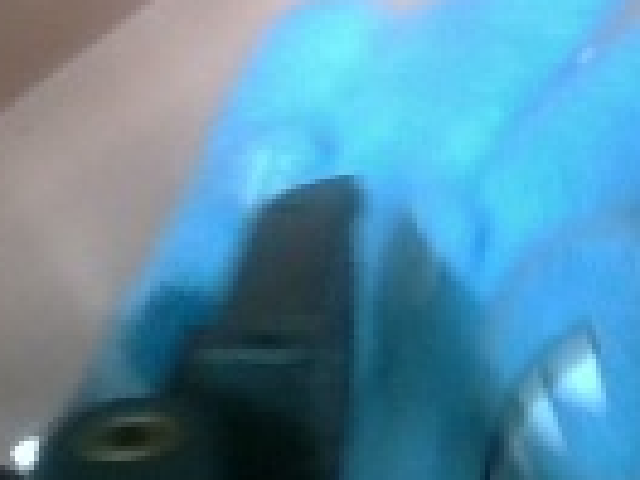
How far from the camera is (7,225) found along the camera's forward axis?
213 mm

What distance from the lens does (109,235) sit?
0.206 metres

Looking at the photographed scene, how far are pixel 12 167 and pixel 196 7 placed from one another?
0.049 m

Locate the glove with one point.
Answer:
(526, 80)

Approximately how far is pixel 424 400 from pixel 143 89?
133 mm

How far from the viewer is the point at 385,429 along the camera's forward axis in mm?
103

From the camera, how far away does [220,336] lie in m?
0.076

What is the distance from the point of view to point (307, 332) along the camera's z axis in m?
0.075

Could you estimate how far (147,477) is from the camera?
6.5 cm

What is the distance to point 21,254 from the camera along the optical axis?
0.210 meters

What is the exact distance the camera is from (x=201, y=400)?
73 mm

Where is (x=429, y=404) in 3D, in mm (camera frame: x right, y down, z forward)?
(11, 16, 100)

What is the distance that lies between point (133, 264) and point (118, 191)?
0.016 metres

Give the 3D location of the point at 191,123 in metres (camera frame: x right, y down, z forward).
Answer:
(-0.025, -0.023, 0.211)
